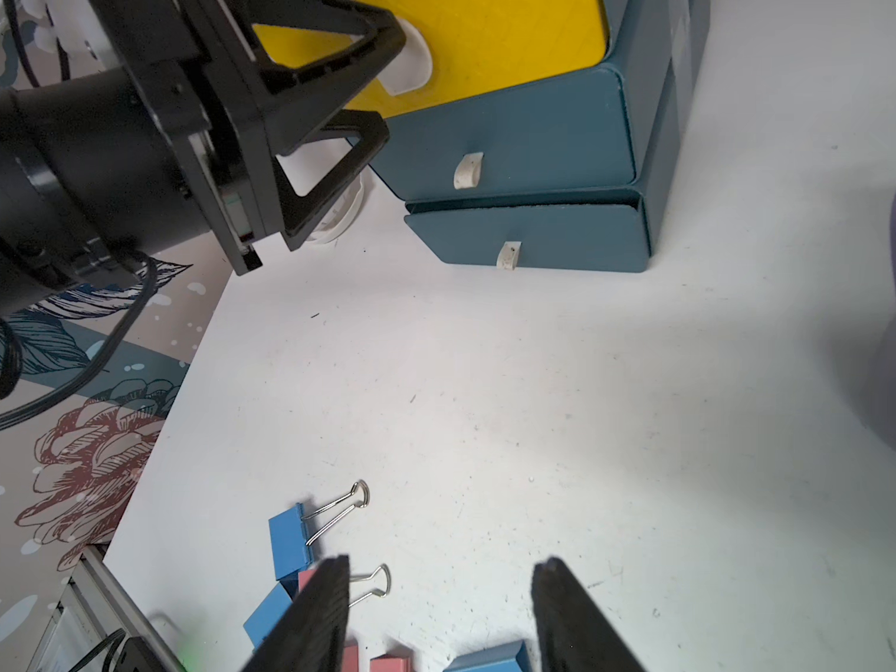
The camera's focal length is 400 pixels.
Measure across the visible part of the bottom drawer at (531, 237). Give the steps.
Physical size ≈ 17.7 cm
Endpoints: (420, 237), (646, 237)
Size in pixels = 646 - 420 = 226 px
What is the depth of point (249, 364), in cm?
51.1
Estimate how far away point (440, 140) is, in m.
0.243
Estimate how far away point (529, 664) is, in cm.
23.8
